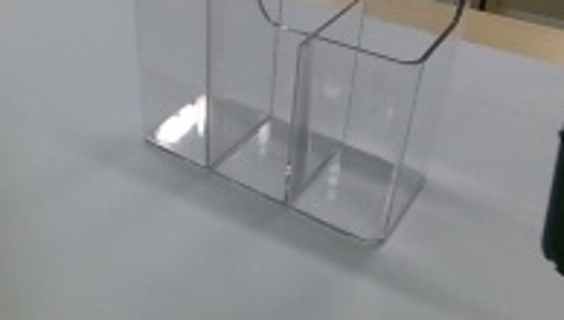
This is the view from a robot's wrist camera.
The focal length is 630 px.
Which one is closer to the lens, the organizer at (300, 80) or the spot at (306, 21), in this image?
organizer at (300, 80)
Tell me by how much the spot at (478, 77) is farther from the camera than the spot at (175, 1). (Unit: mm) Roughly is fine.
133
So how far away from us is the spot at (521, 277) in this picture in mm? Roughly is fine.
264
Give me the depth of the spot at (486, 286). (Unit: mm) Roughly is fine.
259
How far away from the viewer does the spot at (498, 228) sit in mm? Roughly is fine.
284
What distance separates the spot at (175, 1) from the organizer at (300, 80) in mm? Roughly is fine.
63
